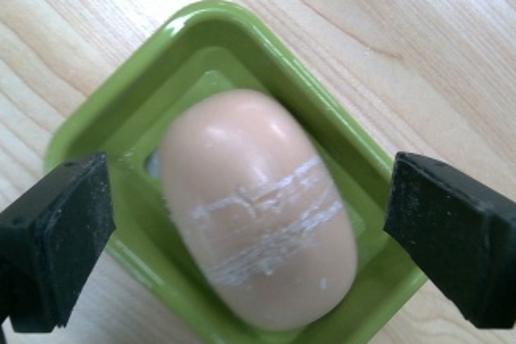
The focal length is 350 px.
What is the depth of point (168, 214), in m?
0.148
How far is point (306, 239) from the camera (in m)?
0.118
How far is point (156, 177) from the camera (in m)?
0.148
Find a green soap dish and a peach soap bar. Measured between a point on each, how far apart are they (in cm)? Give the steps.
Green soap dish: at (132, 105), depth ≈ 13.4 cm
Peach soap bar: at (255, 209), depth ≈ 11.5 cm
Offset across the image ≈ 5.9 cm
Depth offset = 13.4 - 11.5 = 1.9 cm
Straight-line distance = √(offset across the image² + depth offset²) = √(5.9² + 1.9²) = 6.2 cm
